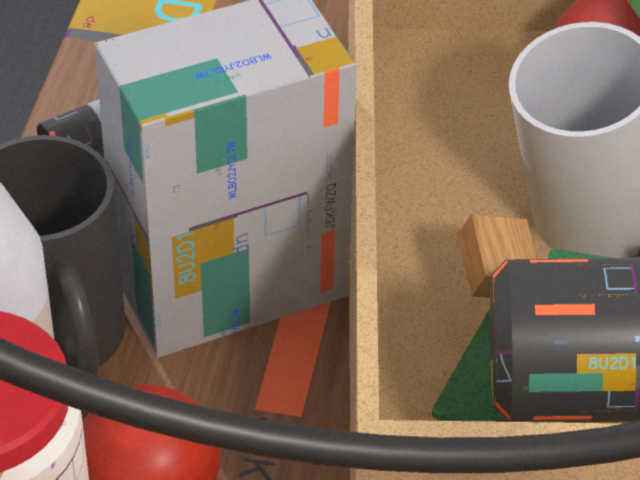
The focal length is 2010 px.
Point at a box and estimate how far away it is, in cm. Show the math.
Position in the image: (229, 167)
Edges: (114, 191), (352, 158)
Size in the image = √((352 − 114)² + (191 − 158)²) = 240 px
Physical size ≈ 11.6 cm
Distance from the camera = focal length × physical size / size in the image = 2010 × 11.6 / 240 = 97.2 cm
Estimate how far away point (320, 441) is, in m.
0.58
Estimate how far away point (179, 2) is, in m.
1.19
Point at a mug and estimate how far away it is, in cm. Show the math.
Position in the image: (78, 254)
Edges: (41, 135), (115, 351)
Size in the image = √((115 − 41)² + (351 − 135)²) = 228 px
Physical size ≈ 11.5 cm
Distance from the camera = focal length × physical size / size in the image = 2010 × 11.5 / 228 = 101.4 cm
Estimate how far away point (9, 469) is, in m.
0.78
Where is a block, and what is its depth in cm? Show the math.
Position in the image: (492, 247)
Edges: (463, 260), (533, 243)
Size in the image = √((533 − 463)² + (260 − 243)²) = 72 px
Physical size ≈ 3.5 cm
Distance from the camera = focal length × physical size / size in the image = 2010 × 3.5 / 72 = 97.7 cm
